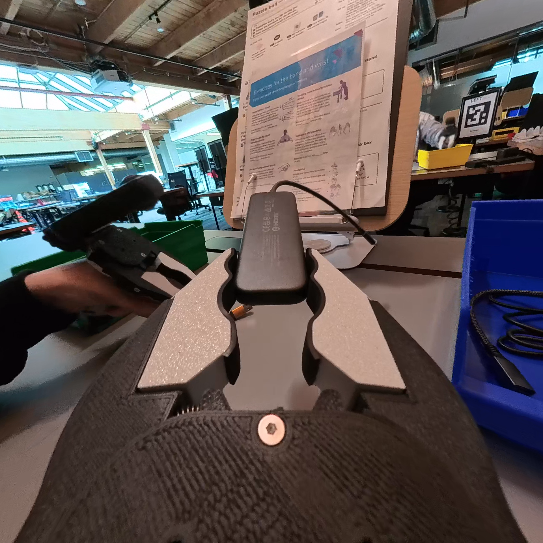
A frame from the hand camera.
In the actual world, the surface at column 306, row 35 is how far from the surface at column 273, row 221? Use cm. 45.4 centimeters
Is the surface at column 384, row 387 more remote from the camera than the surface at column 17, row 60? Yes or no? no
From the camera, how far is the surface at column 273, row 221? Use cm. 15.8 centimeters
Tell me the distance between the surface at column 536, row 83 and the surface at column 151, row 368. Use cm. 737.7 centimeters
What's the distance to the surface at column 306, row 35 from the camera position? Use cm. 40.0 centimeters
What's the distance from my viewpoint to the surface at column 16, row 193? Use cm. 491.4 centimeters
depth of the surface at column 536, row 83
Use cm. 423.9 centimeters
What's the distance from my viewpoint to the surface at column 151, row 368? Use cm. 6.6 centimeters
